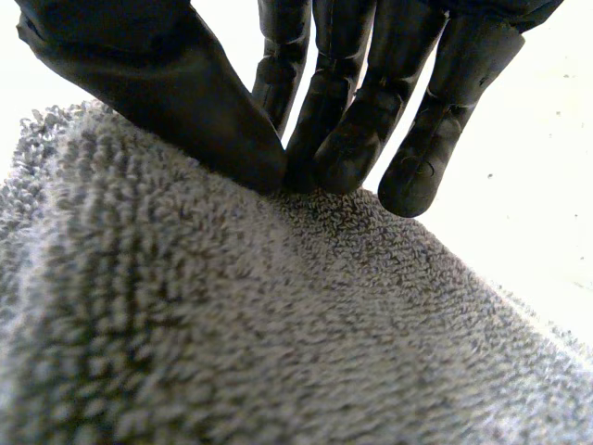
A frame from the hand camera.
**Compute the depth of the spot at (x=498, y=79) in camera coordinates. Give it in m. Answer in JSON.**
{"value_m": 0.574}

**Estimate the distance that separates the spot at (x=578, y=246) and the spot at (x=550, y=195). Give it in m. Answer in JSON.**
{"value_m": 0.079}

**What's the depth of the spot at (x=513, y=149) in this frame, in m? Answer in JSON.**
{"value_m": 0.558}

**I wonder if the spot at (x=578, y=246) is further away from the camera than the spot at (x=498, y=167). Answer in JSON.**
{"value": false}

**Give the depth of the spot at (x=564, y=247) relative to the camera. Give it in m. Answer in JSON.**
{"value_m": 0.508}

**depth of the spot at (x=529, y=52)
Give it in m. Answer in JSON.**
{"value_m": 0.542}

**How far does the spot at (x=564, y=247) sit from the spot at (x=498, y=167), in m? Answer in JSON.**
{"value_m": 0.151}

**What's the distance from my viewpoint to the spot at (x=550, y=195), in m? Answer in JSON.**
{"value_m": 0.521}

